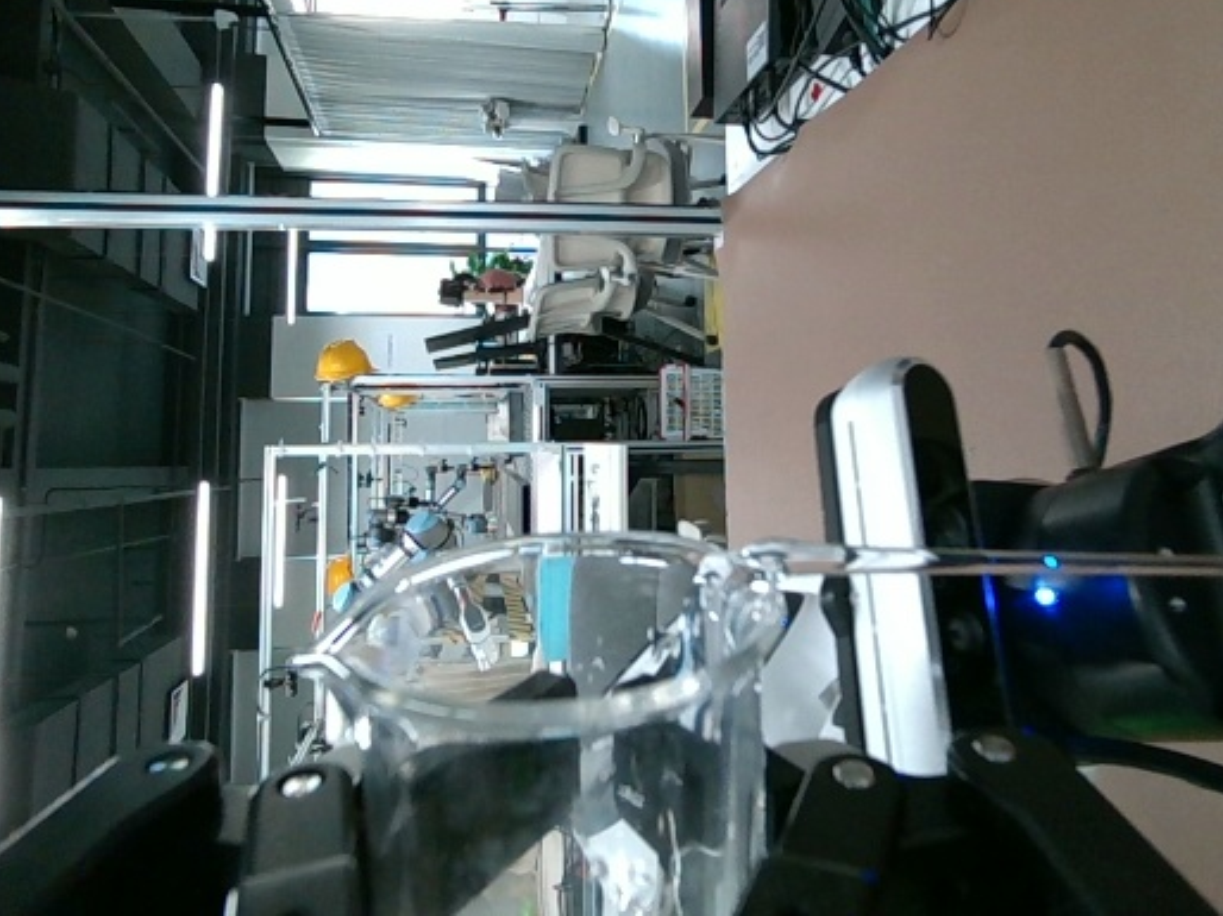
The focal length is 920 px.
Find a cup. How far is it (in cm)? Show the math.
Location: (617, 795)
Edge pixels: (353, 724), (760, 724)
Size in pixels = 760 − 353 = 407 px
Real size ≈ 4.8 cm
Distance = focal length × real size / size in pixels = 920 × 4.8 / 407 = 10.9 cm
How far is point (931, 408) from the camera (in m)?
0.225
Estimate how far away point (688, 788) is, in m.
0.104
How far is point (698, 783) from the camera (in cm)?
10.5
